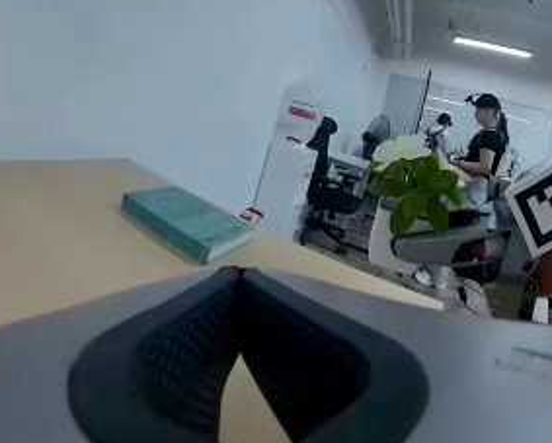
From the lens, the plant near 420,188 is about 0.29 metres away.
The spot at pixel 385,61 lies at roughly 4.67 metres from the camera.
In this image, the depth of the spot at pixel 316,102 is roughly 1.88 metres.
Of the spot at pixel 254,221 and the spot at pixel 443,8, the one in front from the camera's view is the spot at pixel 254,221.
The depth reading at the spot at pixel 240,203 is 1.97 metres.
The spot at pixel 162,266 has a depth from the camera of 0.47 metres.
